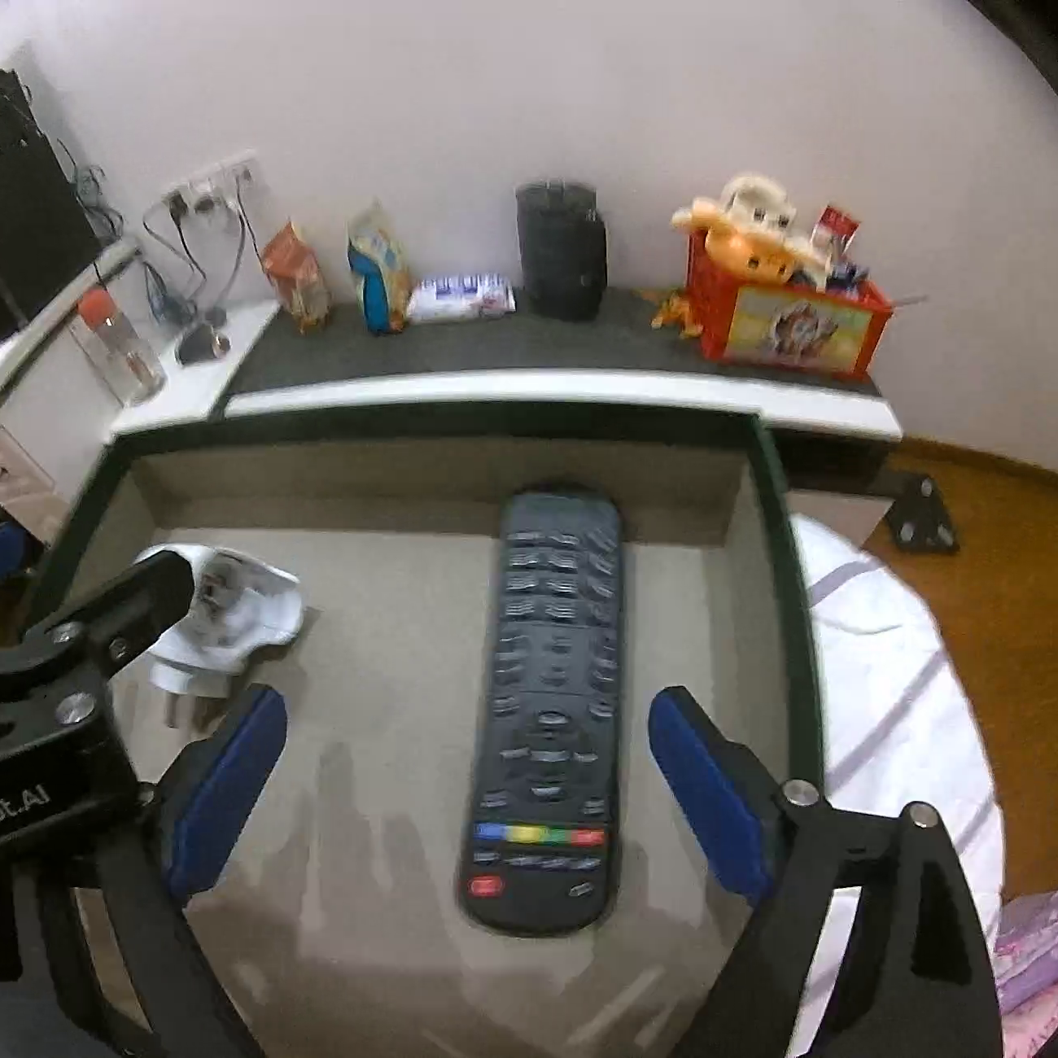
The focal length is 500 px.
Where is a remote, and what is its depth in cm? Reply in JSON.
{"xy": [548, 709], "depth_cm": 14.5}
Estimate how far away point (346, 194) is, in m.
0.732
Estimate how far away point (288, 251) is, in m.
0.769
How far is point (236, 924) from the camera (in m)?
0.130
